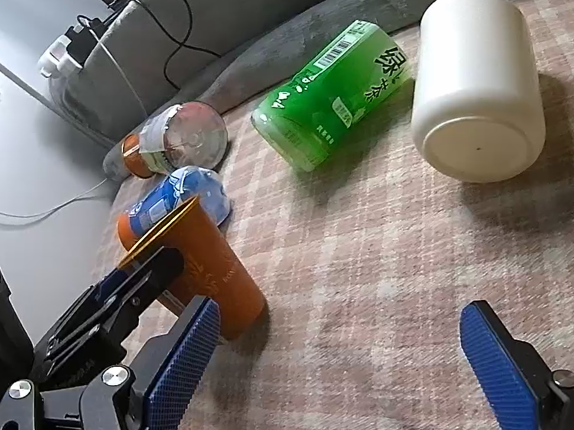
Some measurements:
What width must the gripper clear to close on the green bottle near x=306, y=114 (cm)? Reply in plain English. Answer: It's about 5.8cm across.
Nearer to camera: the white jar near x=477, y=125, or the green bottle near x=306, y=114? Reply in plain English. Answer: The closer one is the white jar.
